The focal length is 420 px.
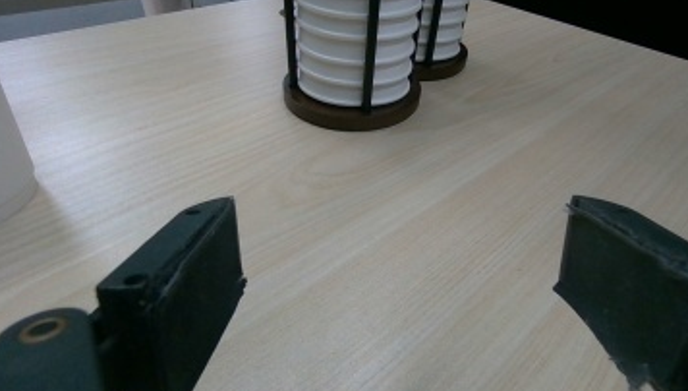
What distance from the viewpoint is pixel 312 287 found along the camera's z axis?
19.3cm

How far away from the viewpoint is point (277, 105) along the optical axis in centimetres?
31.9

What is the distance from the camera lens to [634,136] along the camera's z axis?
301 millimetres

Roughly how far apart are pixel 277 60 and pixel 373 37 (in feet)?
0.497

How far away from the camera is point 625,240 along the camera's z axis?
7.4 centimetres

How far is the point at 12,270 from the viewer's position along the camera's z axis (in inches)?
7.80

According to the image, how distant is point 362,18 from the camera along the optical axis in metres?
0.249

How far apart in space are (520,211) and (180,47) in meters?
0.336

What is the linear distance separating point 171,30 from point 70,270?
313 mm

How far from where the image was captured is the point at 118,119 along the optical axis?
0.979 ft

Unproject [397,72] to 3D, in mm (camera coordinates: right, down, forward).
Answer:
(37, -85, 287)

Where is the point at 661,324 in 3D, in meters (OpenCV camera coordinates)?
(0.053, 0.021, 0.066)

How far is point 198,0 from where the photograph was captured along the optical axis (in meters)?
1.615

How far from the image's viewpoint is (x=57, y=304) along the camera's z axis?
0.184 m

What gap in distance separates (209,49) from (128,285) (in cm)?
37.4

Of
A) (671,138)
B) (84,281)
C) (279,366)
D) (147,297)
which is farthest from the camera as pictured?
(671,138)

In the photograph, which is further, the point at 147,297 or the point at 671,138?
the point at 671,138

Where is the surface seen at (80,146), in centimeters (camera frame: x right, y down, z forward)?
(-16.5, -3.1, 27.2)

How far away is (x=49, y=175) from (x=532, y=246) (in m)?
0.273

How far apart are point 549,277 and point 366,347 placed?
9.8 centimetres

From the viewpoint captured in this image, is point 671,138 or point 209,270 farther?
point 671,138

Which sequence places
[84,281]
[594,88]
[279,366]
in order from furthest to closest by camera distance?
1. [594,88]
2. [84,281]
3. [279,366]

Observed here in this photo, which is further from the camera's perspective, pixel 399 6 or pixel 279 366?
pixel 399 6
